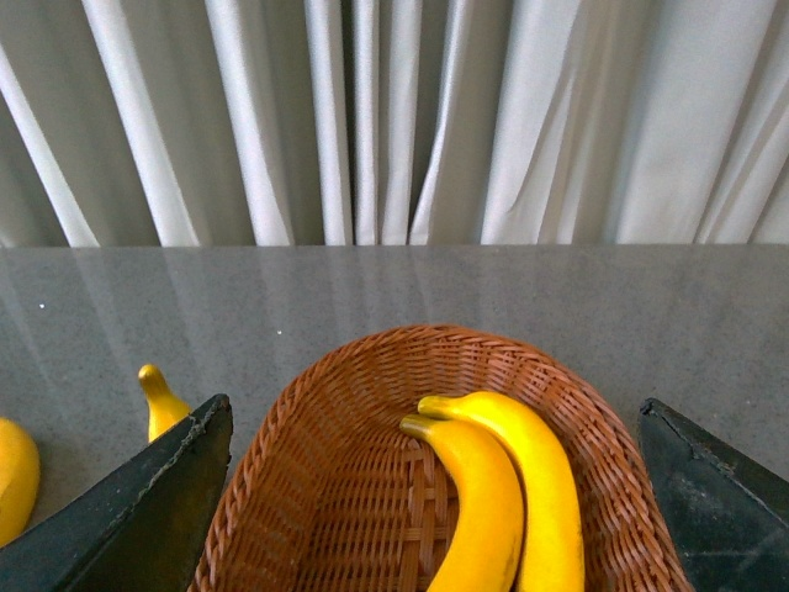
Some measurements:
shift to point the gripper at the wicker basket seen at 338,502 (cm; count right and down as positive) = [-4.7, 21.6]
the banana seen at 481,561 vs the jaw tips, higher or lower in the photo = lower
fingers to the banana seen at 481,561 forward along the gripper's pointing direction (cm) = 7.6
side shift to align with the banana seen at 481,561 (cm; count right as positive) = 3.7
